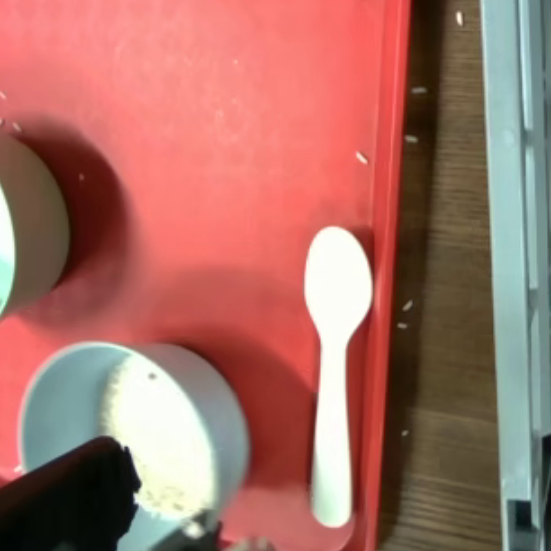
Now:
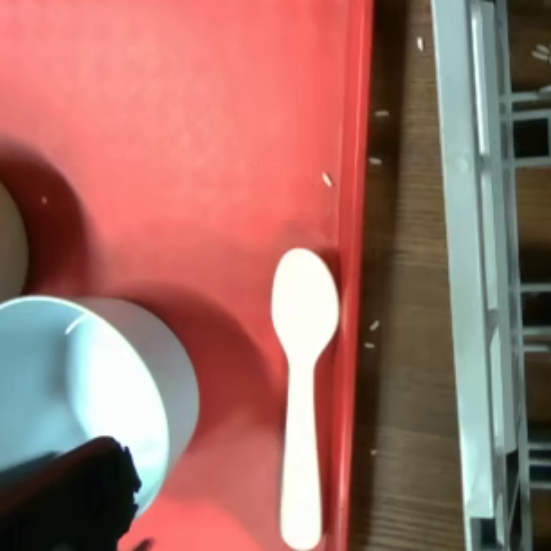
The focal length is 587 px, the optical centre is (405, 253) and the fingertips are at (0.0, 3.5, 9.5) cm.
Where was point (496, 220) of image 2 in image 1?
[538, 199]
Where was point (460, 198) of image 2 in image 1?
[503, 176]
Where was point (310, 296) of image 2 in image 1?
[344, 275]
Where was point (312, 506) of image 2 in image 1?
[342, 485]
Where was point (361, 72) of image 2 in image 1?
[398, 48]
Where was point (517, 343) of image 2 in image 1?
out of view
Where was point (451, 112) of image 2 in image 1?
[496, 85]
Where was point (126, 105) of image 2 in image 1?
[162, 82]
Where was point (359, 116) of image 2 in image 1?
[395, 92]
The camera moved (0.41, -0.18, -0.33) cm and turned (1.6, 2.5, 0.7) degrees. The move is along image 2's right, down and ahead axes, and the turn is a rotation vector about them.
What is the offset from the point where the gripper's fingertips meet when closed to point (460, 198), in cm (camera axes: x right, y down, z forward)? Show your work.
Match in image 1: (503, 176)
Lens distortion: small
With the camera's turn undone = (503, 176) rotated by (-1.6, -2.5, -0.7) degrees = (476, 192)
Parallax in x = 476 - 460 = 16 px
Pixels from centre = 476 - 405 = 71 px
Depth = (focal length * move right - pixels from centre * move ahead) / parallax = (587 * 0.41 - 71 * (-0.33)) / 16 = (240.67 - (-23.43)) / 16 = 264.1 / 16 = 16.5 cm
Right of the camera = (x - centre x) * depth / focal length = (460 - 405) * 16.5 / 587 = 1.5 cm
Down from the camera = (y - centre y) * depth / focal length = (198 - 253) * 16.5 / 587 = -1.5 cm
Offset = (right, down, depth) - fingertips = (1.5, -1.5, 16.5) - (0.0, 3.5, 9.5) = (1.5, -5.0, 7.0) cm
Between the fingers? no
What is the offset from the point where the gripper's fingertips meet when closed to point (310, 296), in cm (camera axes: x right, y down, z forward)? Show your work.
Match in image 1: (344, 275)
Lens distortion: small
With the camera's turn undone = (344, 275) rotated by (-1.6, -2.5, -0.7) degrees = (318, 293)
Parallax in x = 318 - 310 = 8 px, too small to triangulate
Estimated depth ~ 27.3 cm
Right of the camera = (x - centre x) * depth / focal length = (310 - 405) * 27.3 / 587 = -4.4 cm
Down from the camera = (y - centre y) * depth / focal length = (296 - 253) * 27.3 / 587 = 2.0 cm
Offset = (right, down, depth) - fingertips = (-4.4, 2.0, 27.3) - (0.0, 3.5, 9.5) = (-4.4, -1.5, 17.8) cm
Between the fingers? no
